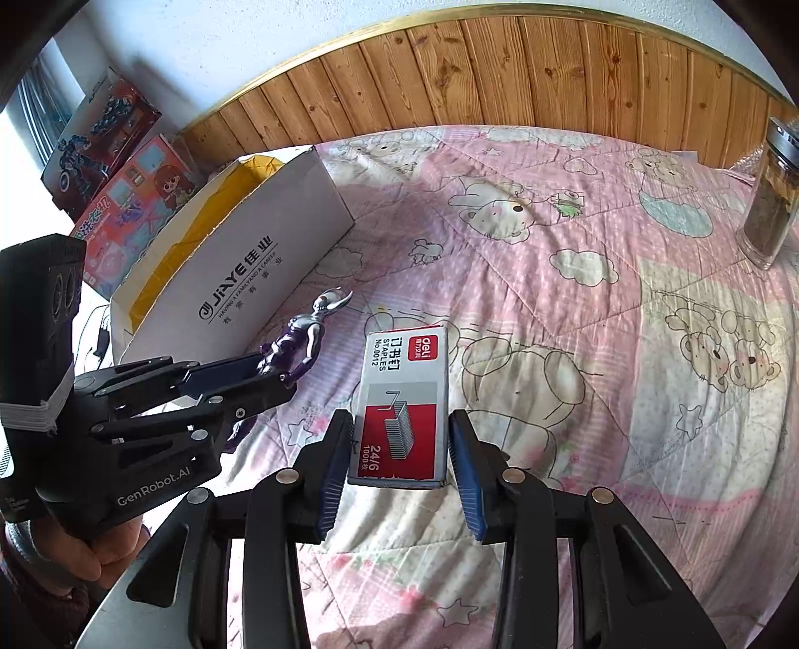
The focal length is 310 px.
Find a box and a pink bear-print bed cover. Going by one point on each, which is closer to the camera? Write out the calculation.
Box: pixel (403, 406), depth ≈ 11.9 cm
Pink bear-print bed cover: pixel (622, 352), depth ≈ 19.0 cm
Compare the depths: 11.9 < 19.0
Answer: box
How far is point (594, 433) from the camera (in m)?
0.171
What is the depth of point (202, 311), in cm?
25.2
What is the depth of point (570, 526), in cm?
6.2
